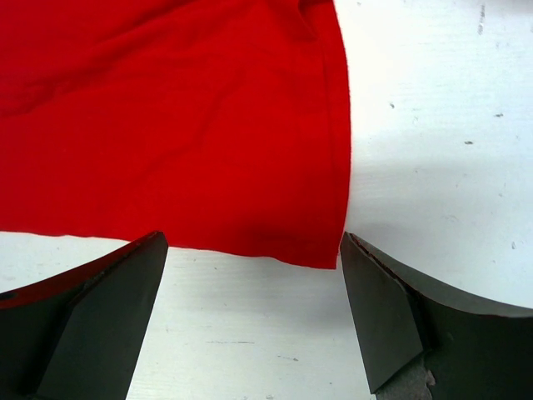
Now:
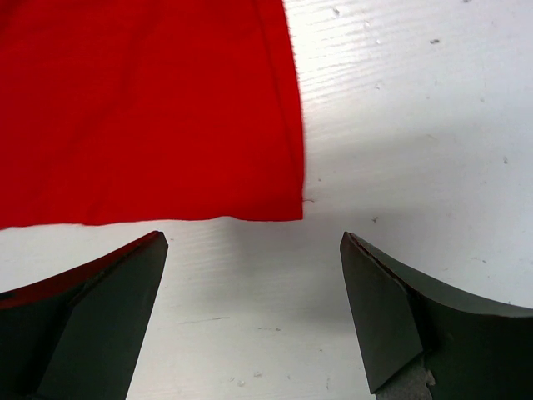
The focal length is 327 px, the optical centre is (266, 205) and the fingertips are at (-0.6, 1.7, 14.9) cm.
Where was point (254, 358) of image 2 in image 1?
[269, 382]
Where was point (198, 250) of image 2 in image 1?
[238, 280]
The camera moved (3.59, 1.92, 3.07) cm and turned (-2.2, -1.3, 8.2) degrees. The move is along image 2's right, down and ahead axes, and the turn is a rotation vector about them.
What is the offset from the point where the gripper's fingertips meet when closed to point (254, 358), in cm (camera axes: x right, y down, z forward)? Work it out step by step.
Match in image 1: (269, 382)
Lens distortion: small
With the camera's turn undone = (269, 382) rotated by (2.2, 1.3, -8.2) degrees = (300, 364)
Disparity in x = 300 - 254 = 46 px
Pixels from centre = 300 - 266 = 34 px
Depth = (focal length * move right - pixels from centre * move ahead) / disparity = (327 * 3.59 - 34 * 3.07) / 46 = (1173.93 - 104.38) / 46 = 1069.55 / 46 = 23.3 cm
Right of the camera = (x - centre x) * depth / focal length = (254 - 266) * 23.3 / 327 = -0.9 cm
Down from the camera = (y - centre y) * depth / focal length = (358 - 205) * 23.3 / 327 = 10.9 cm
From the fingertips = (right, down, depth) - fingertips = (-0.9, 10.9, 23.3) - (-0.6, 1.7, 14.9) = (-0.3, 9.2, 8.4) cm
Between the fingers? no
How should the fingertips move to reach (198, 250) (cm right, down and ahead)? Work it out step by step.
Match in image 1: (238, 280)
Lens distortion: small
With the camera's turn undone = (238, 280) rotated by (2.2, 1.3, -8.2) degrees = (256, 270)
Disparity in x = 256 - 198 = 58 px
Pixels from centre = 256 - 266 = -10 px
Depth = (focal length * move right - pixels from centre * move ahead) / disparity = (327 * 3.59 - (-10) * 3.07) / 58 = (1173.93 - (-30.7)) / 58 = 1204.63 / 58 = 20.8 cm
Right of the camera = (x - centre x) * depth / focal length = (198 - 266) * 20.8 / 327 = -4.3 cm
Down from the camera = (y - centre y) * depth / focal length = (250 - 205) * 20.8 / 327 = 2.9 cm
From the fingertips = (right, down, depth) - fingertips = (-4.3, 2.9, 20.8) - (-0.6, 1.7, 14.9) = (-3.7, 1.2, 5.9) cm
Between the fingers? no
